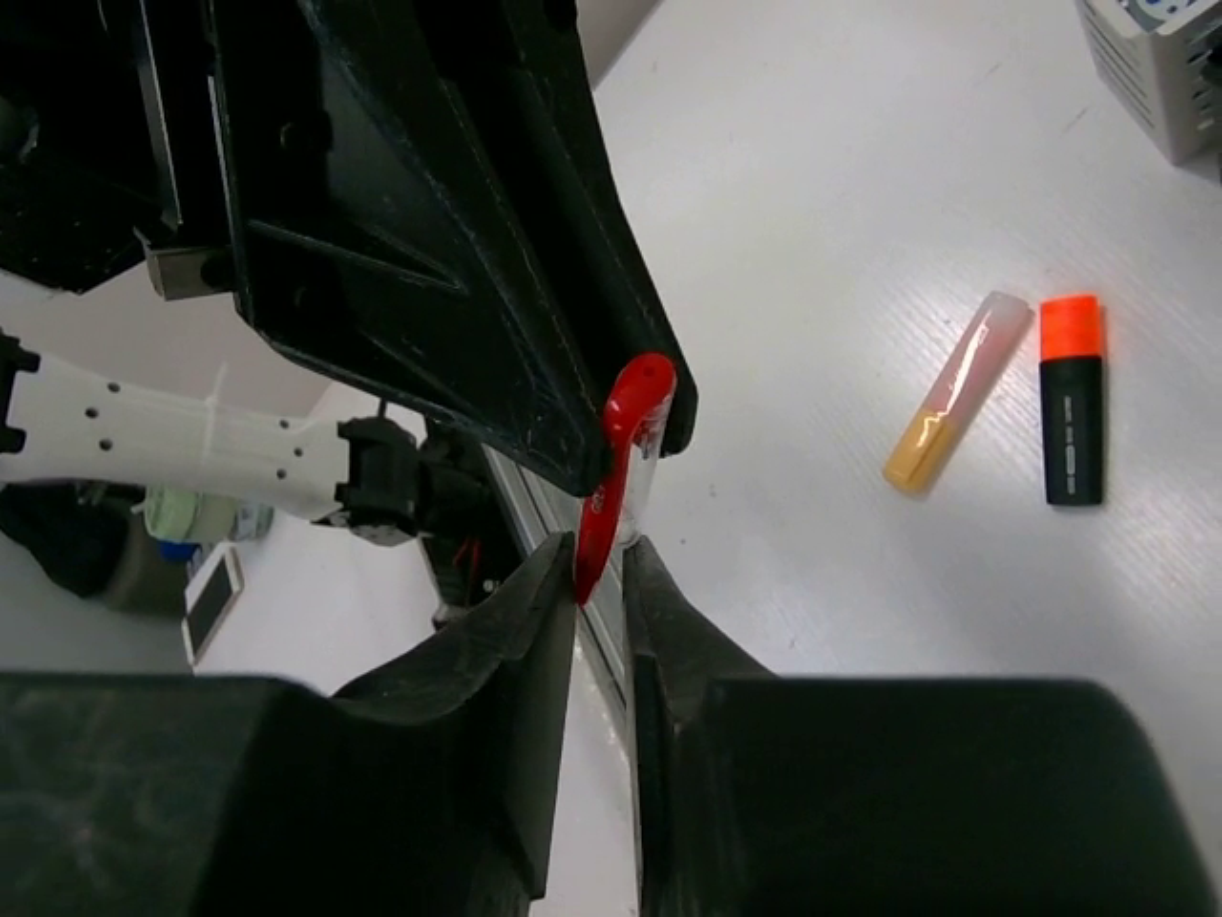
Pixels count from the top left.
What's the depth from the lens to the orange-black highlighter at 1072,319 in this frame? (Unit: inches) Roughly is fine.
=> 15in.
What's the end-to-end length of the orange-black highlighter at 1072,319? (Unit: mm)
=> 104mm.
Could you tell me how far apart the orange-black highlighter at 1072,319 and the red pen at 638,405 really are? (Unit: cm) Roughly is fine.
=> 34cm.
